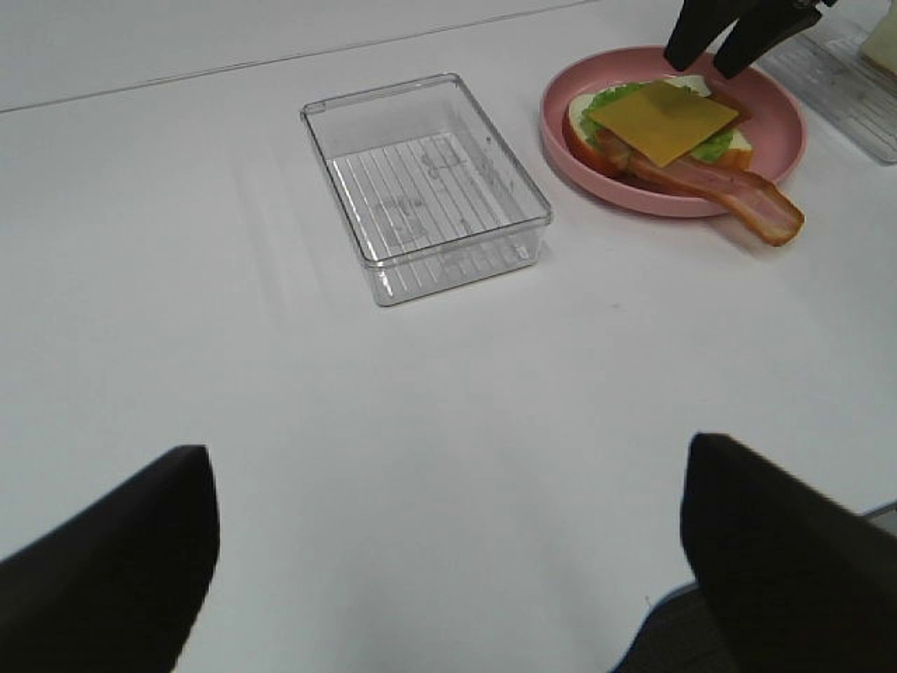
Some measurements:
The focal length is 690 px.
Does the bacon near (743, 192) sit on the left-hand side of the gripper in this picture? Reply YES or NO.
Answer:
NO.
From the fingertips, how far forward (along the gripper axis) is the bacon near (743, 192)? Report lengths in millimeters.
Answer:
Roughly 384mm ahead of the tips.
